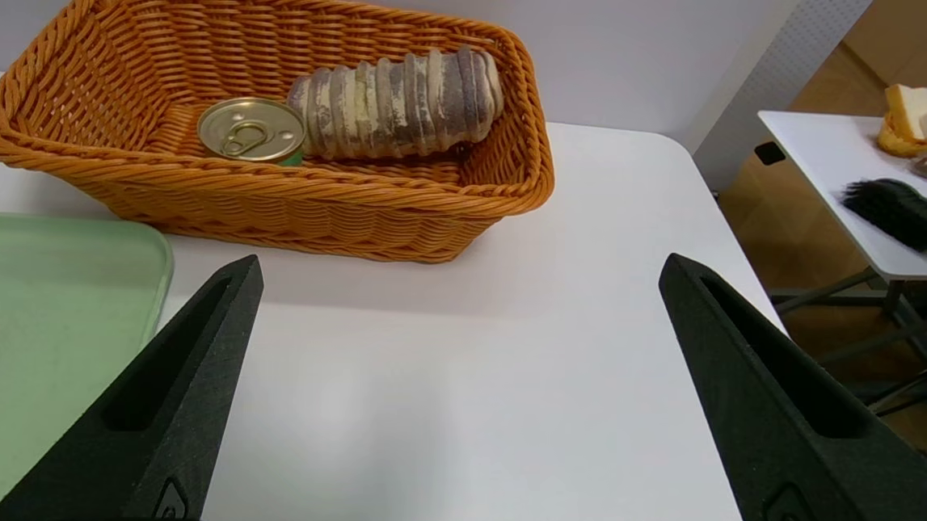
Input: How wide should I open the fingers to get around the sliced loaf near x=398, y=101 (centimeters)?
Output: Approximately 6.7 centimeters.
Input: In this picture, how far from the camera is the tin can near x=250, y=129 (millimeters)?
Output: The tin can near x=250, y=129 sits about 340 millimeters away.
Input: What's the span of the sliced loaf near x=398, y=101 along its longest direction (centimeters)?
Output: I make the sliced loaf near x=398, y=101 about 13.5 centimeters.
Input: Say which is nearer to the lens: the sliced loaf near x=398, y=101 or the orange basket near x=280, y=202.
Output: The orange basket is nearer.
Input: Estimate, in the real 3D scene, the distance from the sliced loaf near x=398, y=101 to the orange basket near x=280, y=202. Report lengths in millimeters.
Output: Roughly 116 millimeters.
